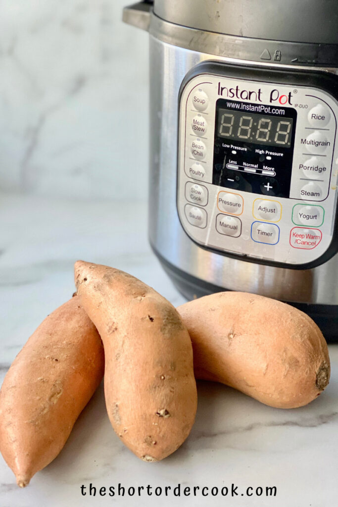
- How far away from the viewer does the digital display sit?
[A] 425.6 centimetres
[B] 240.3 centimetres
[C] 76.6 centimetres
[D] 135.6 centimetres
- [C] 76.6 centimetres
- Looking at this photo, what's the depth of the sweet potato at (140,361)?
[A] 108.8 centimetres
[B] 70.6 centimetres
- [B] 70.6 centimetres
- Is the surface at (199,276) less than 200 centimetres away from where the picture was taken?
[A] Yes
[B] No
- [A] Yes
